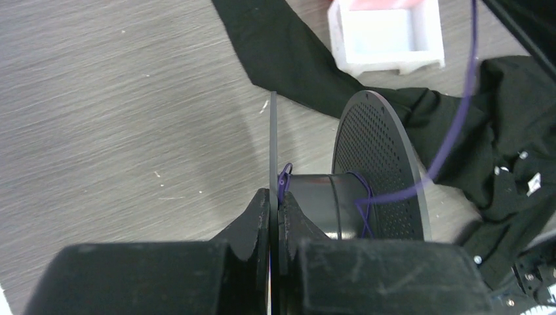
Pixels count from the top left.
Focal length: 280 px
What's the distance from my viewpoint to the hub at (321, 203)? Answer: ~7.1in
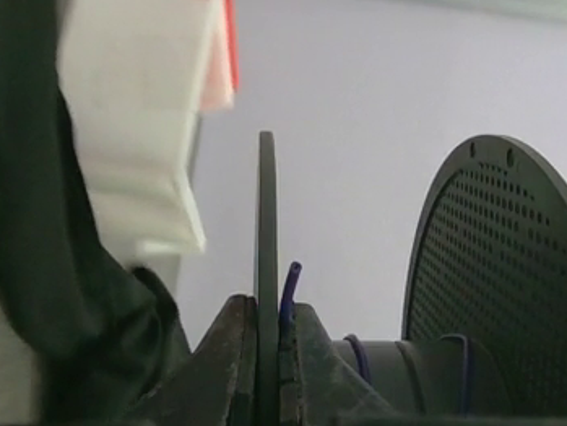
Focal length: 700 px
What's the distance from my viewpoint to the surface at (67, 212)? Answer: ~13.6in
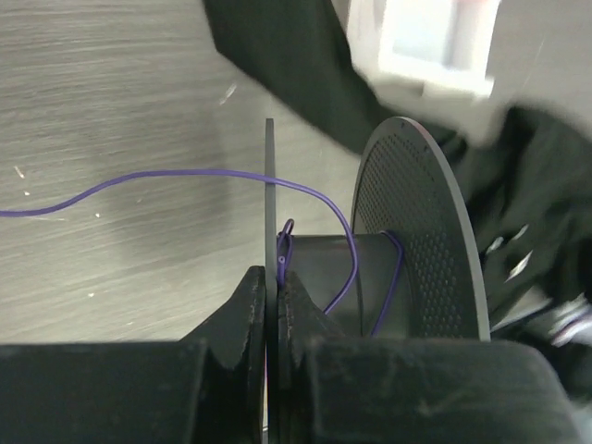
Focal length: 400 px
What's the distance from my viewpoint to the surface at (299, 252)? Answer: ~7.3in
